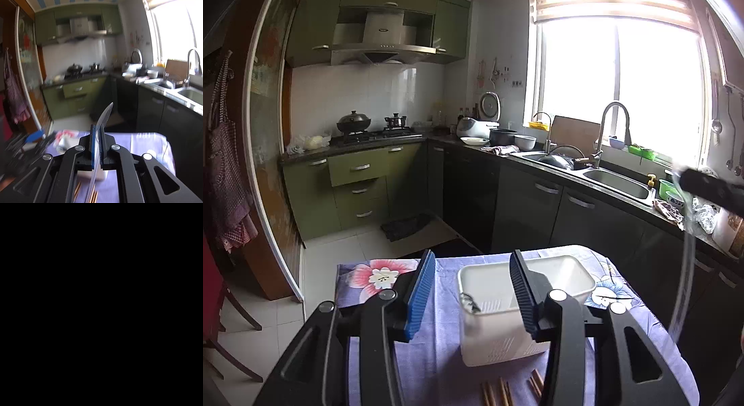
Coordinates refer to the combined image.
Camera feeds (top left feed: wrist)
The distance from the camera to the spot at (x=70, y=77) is 1.96 meters.
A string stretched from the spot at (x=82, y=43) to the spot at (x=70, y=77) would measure 0.86 meters.
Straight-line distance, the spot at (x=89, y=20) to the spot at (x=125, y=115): 2.15 meters.
